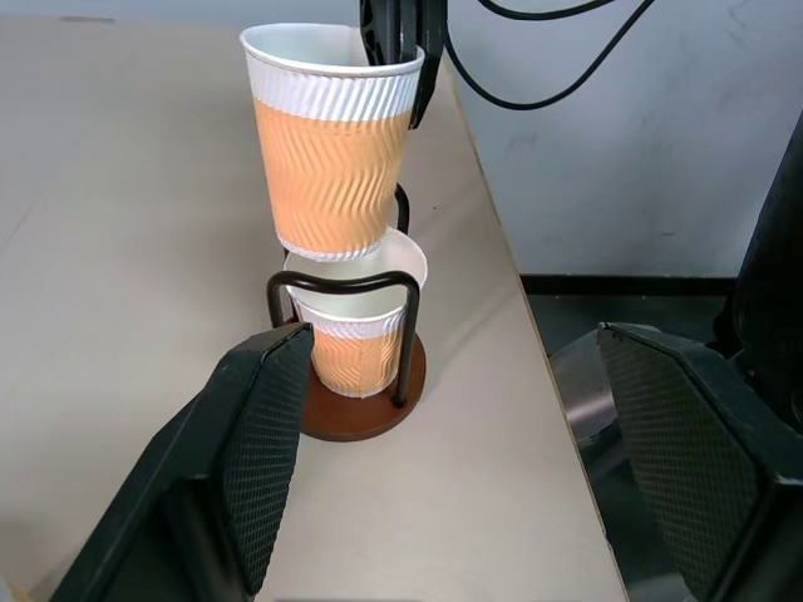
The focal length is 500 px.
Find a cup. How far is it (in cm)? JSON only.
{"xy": [333, 112], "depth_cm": 17.9}
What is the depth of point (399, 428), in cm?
29.2
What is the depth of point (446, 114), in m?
0.52
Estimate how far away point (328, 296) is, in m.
0.24
